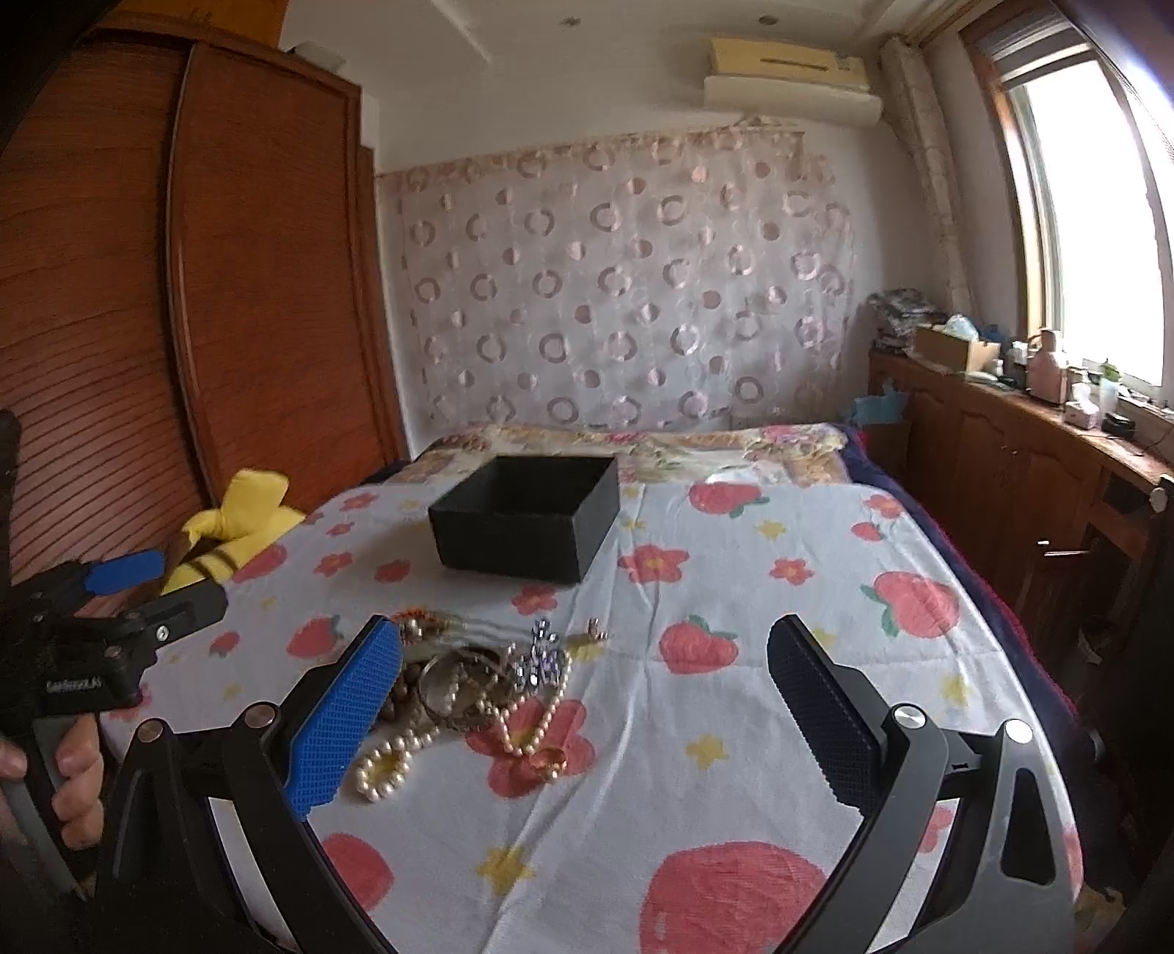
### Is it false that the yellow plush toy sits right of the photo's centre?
yes

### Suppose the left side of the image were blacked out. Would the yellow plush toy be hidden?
yes

